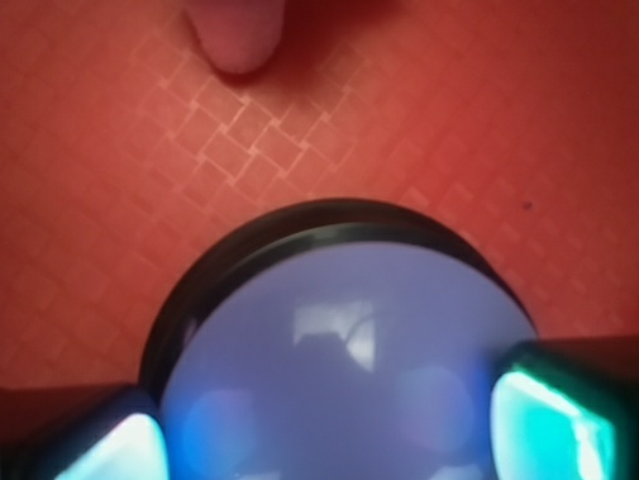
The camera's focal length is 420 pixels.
- Find the button. Give the pixel, then the depth in cm. If it isn't there, say null.
- (348,379), 6.6 centimetres
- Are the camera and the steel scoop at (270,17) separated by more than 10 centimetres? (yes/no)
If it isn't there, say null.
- null
- Tell me by how much point (39,85) is farther from the camera than point (373,285).
- 2.3 centimetres
